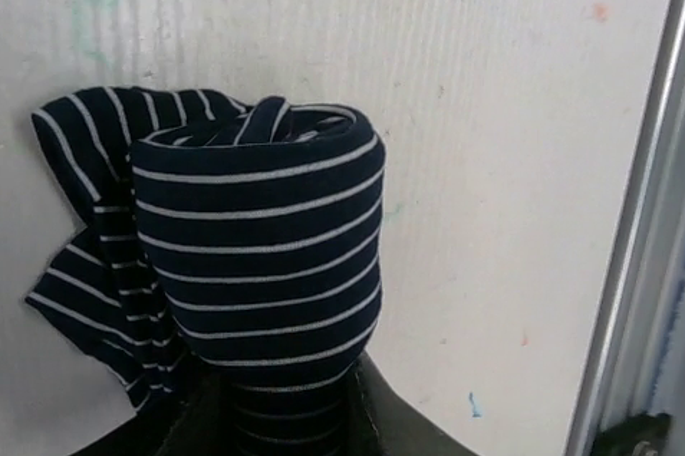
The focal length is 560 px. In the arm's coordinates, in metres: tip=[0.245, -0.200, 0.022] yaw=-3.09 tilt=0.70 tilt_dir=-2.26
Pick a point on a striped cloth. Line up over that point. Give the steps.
Striped cloth: pixel (221, 257)
Where the gripper would land: (264, 329)
Gap right in the image ≈ -0.025 m
Gap up in the image ≈ 0.037 m
Image right, in the arm's axes = (cos(yaw), sin(yaw)) = (cos(-3.09), sin(-3.09)) = (-0.999, -0.052)
Image up, in the arm's axes = (-sin(yaw), cos(yaw)) = (0.052, -0.999)
Move = gap right · image right + gap up · image up = -0.025 · (-0.999, -0.052) + 0.037 · (0.052, -0.999) = (0.027, -0.036) m
Target = tip + move = (0.245, -0.200) + (0.027, -0.036) = (0.272, -0.236) m
Length of the move = √(0.027² + (-0.036)²) = 0.045 m
Lined up already (within 0.02 m)? 0.045 ≥ 0.02, so no
